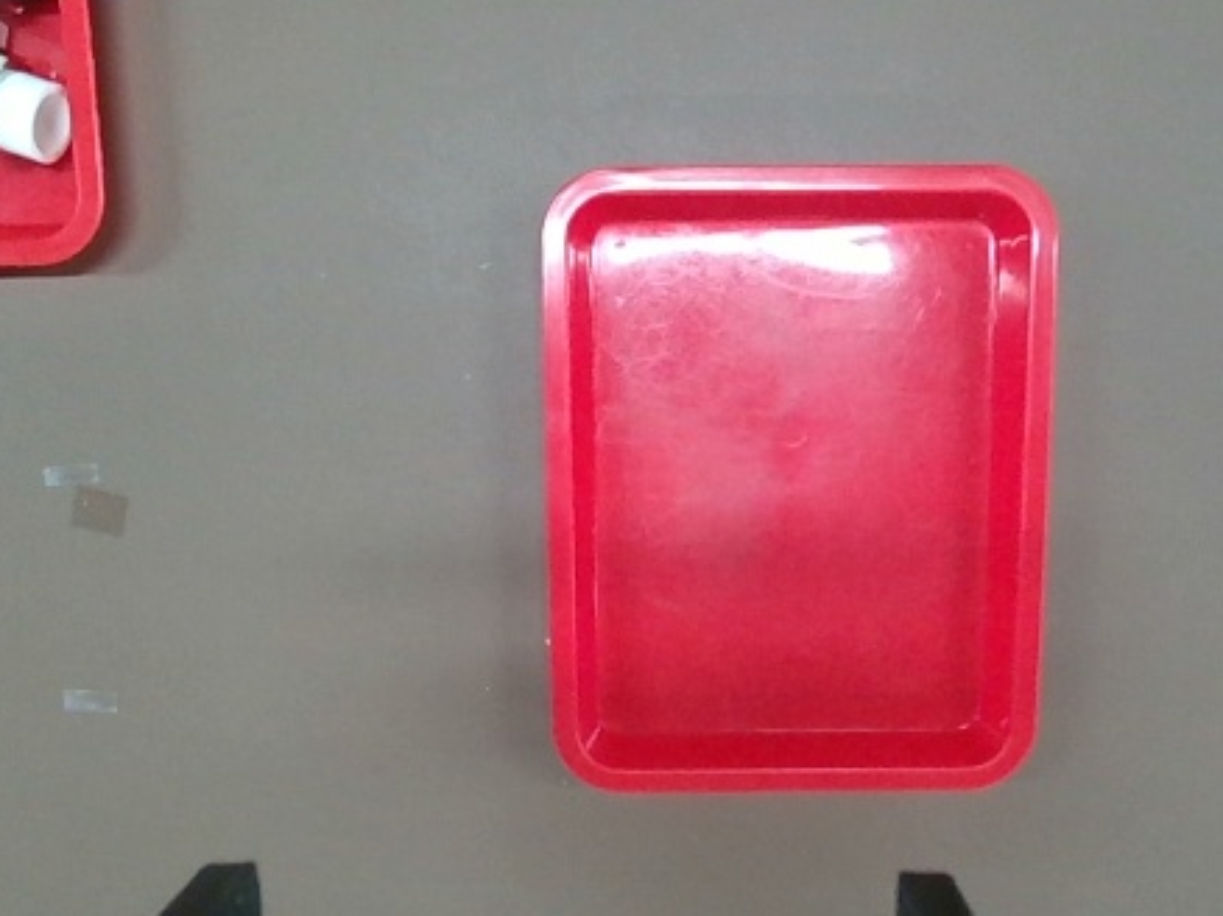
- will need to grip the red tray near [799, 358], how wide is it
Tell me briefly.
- The red tray near [799, 358] measures 263 millimeters across.
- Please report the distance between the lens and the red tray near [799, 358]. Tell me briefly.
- Along the camera's viewing axis, the red tray near [799, 358] is 589 millimeters out.
